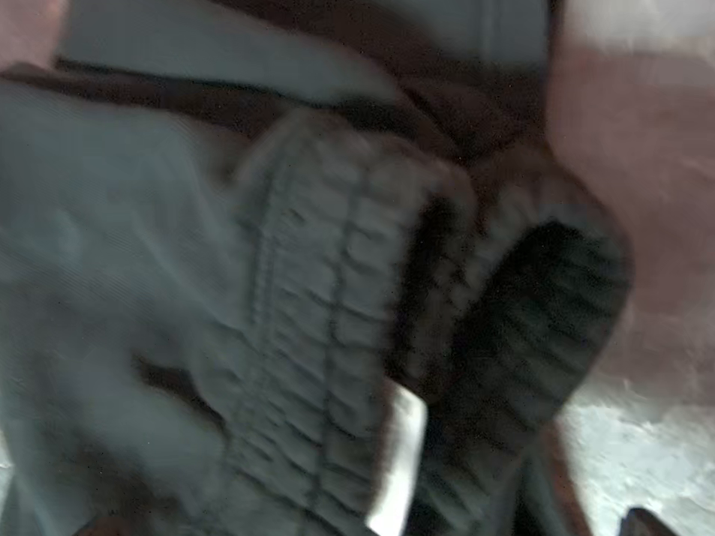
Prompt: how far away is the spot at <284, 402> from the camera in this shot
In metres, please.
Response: 0.121

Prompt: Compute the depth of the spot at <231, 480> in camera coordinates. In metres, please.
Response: 0.127

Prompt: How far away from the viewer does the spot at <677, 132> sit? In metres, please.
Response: 0.141

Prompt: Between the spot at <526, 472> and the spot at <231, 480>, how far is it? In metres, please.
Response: 0.084

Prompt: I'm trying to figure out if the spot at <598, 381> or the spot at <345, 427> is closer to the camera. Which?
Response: spot at <345, 427>

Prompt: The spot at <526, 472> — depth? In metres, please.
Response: 0.150

